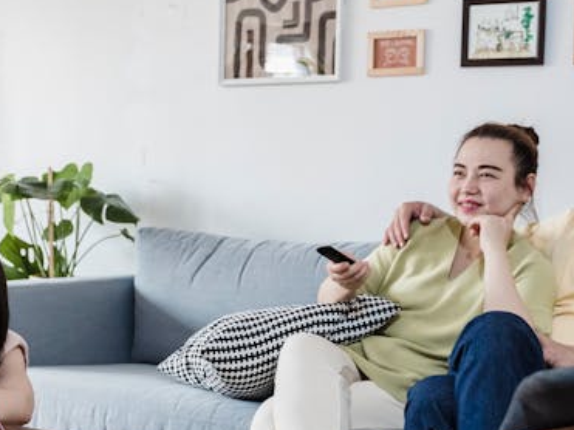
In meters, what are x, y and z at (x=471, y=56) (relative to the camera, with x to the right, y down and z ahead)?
(0.51, -0.44, 3.12)

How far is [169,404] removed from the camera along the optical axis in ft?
8.19

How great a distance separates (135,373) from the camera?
288 centimetres

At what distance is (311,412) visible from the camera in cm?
208

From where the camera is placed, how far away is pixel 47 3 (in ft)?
13.1

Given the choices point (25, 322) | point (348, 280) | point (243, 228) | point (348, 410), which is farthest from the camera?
point (243, 228)

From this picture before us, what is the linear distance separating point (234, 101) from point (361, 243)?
0.76 metres

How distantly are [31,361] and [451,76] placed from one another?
1.40 meters

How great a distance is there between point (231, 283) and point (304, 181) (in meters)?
0.51

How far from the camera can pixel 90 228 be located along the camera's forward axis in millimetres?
3889

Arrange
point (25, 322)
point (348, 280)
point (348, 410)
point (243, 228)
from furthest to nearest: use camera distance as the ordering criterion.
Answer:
point (243, 228) → point (25, 322) → point (348, 280) → point (348, 410)

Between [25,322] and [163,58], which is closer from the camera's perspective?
[25,322]

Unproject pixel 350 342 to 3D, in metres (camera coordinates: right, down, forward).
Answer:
(0.14, 0.28, 2.43)

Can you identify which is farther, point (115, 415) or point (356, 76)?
point (356, 76)

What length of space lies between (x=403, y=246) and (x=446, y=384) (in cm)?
62

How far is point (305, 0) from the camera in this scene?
3.41 m

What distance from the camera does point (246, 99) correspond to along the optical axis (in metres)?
3.54

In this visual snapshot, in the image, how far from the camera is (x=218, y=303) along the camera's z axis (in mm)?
3063

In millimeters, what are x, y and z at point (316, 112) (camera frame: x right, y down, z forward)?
(88, -311, 3406)

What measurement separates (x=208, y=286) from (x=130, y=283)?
11.9 inches

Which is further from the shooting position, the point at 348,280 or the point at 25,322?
the point at 25,322

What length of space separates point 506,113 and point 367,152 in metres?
0.44

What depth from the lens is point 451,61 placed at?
3.17 m
